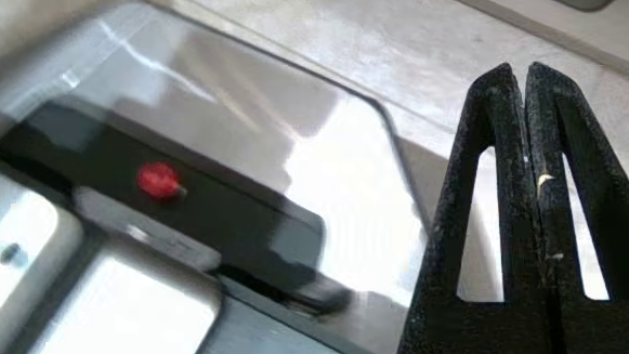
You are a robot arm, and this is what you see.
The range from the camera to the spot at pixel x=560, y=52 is 29.1 inches.
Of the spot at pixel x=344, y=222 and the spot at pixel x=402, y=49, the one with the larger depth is the spot at pixel x=402, y=49.
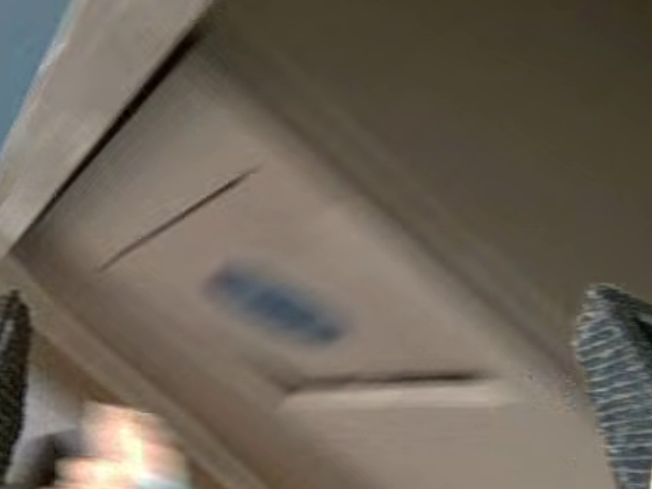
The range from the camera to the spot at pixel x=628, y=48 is 20.0 inches.
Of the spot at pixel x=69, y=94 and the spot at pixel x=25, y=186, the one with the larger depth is the spot at pixel x=25, y=186.
